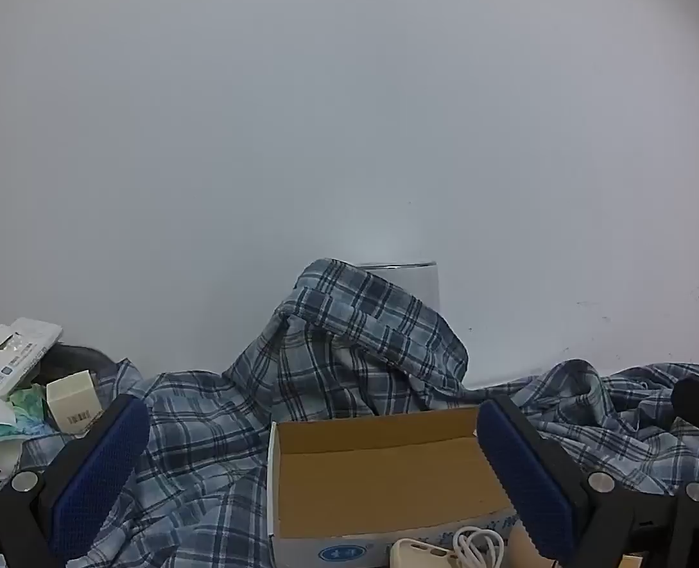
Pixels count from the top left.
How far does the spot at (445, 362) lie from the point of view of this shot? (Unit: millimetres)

I'd say 495 mm.

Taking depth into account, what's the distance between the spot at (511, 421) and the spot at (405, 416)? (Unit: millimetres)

341 mm or so.

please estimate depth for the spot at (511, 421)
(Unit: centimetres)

The camera is 9.2 cm from the spot at (511, 421).

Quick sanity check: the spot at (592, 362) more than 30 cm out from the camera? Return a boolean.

True

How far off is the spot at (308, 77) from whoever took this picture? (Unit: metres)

Its depth is about 0.532 m.

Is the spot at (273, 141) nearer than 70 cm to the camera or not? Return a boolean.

True

